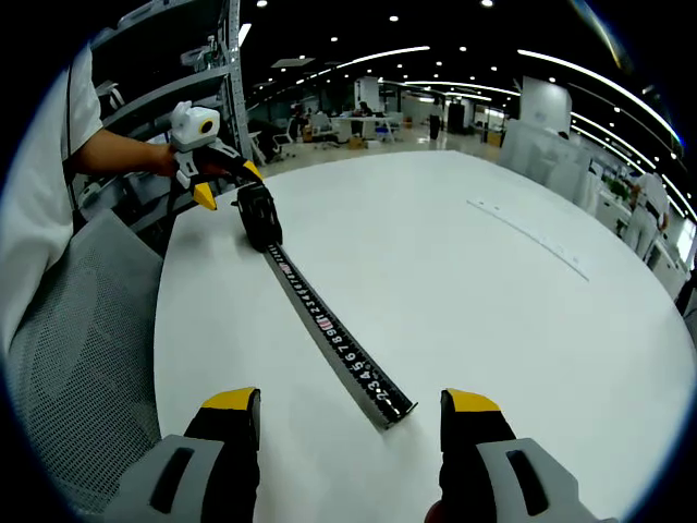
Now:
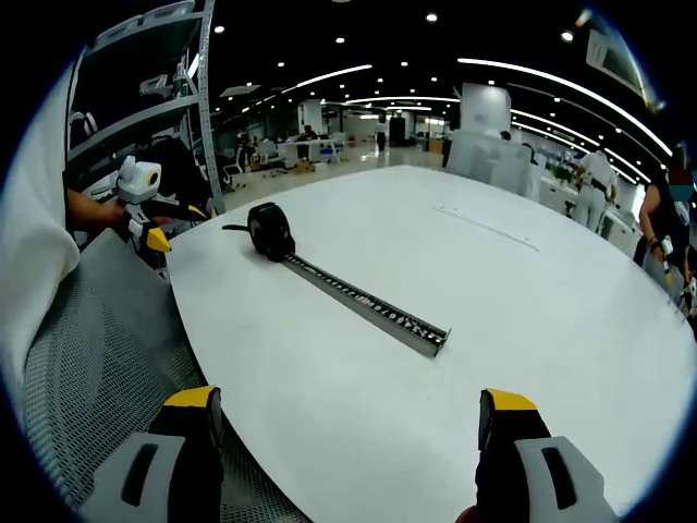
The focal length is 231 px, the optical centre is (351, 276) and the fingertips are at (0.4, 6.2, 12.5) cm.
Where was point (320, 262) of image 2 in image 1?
[304, 255]
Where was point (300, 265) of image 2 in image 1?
[278, 259]
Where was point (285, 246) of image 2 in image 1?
[271, 235]
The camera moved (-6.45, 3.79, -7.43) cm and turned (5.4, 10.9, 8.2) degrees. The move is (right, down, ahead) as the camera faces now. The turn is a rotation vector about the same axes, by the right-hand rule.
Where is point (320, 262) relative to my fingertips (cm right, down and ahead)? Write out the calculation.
Same point in image 1: (304, 255)
Lens distortion: small
Without the rotation = (304, 255) rotated by (-5.4, -10.9, -8.2) degrees = (255, 287)
Disparity in x = 255 − 320 = -65 px
Pixels from centre = 255 − 351 = -96 px
Depth = (focal length × move right − pixels from centre × move ahead) ÷ disparity = (231 × (-6.45) − (-96) × (-7.43)) ÷ (-65) = (-1489.95 − 713.28) ÷ (-65) = -2203.23 ÷ (-65) = 33.9 cm
Right of the camera = (x − centre x) × depth ÷ focal length = (320 − 351) × 33.9 ÷ 231 = -4.5 cm
Down from the camera = (y − centre y) × depth ÷ focal length = (262 − 276) × 33.9 ÷ 231 = -2.1 cm
Offset = (right, down, depth) − fingertips = (-4.5, -2.1, 33.9) − (0.4, 6.2, 12.5) = (-4.9, -8.3, 21.4) cm
Between the fingers? no
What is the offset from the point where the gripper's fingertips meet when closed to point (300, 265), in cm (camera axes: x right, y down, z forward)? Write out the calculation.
Same point in image 1: (278, 259)
Lens distortion: small
Without the rotation = (278, 259) rotated by (-5.4, -10.9, -8.2) degrees = (226, 295)
Disparity in x = 226 − 300 = -74 px
Pixels from centre = 226 − 351 = -125 px
Depth = (focal length × move right − pixels from centre × move ahead) ÷ disparity = (231 × (-6.45) − (-125) × (-7.43)) ÷ (-74) = (-1489.95 − 928.75) ÷ (-74) = -2418.7 ÷ (-74) = 32.7 cm
Right of the camera ≈ -7.5 cm
Down from the camera ≈ -1.5 cm
Offset = (right, down, depth) − fingertips = (-7.5, -1.5, 32.7) − (0.4, 6.2, 12.5) = (-7.9, -7.7, 20.2) cm
Between the fingers? no
